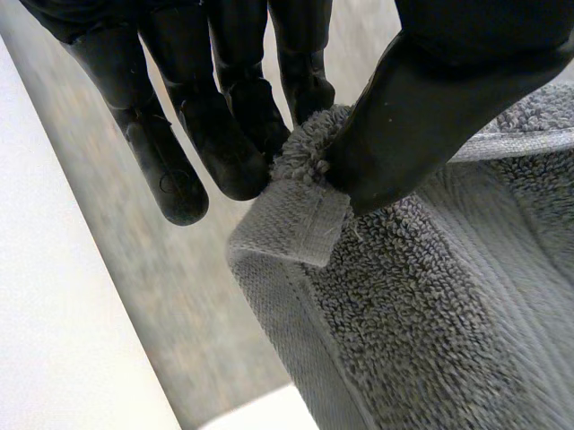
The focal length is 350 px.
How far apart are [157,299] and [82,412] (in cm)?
23.7

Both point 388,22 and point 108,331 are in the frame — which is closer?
point 108,331

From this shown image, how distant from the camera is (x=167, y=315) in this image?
0.640 m

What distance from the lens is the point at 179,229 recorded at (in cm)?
63.6

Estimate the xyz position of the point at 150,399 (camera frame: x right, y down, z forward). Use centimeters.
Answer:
(-22.8, 30.1, 58.0)

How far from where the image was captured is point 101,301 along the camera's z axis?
556mm

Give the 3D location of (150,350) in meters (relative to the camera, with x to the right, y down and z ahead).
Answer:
(-0.250, 0.242, 0.637)

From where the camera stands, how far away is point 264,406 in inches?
24.87

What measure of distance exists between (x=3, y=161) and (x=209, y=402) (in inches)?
20.31

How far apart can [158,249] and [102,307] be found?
132 mm

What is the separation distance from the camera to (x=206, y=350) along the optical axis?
0.650 metres

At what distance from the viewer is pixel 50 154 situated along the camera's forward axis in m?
0.585

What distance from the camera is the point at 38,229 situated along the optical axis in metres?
0.468

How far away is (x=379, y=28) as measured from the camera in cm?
66.0

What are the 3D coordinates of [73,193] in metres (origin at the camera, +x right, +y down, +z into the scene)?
(-0.372, -0.044, 0.609)

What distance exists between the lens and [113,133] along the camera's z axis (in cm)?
61.5

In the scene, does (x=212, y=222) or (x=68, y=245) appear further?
(x=212, y=222)

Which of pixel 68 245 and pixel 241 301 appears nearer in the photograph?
pixel 68 245

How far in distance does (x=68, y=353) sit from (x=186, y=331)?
0.234 metres

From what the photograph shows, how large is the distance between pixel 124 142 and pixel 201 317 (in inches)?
13.48

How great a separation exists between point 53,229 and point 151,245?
16.2 centimetres
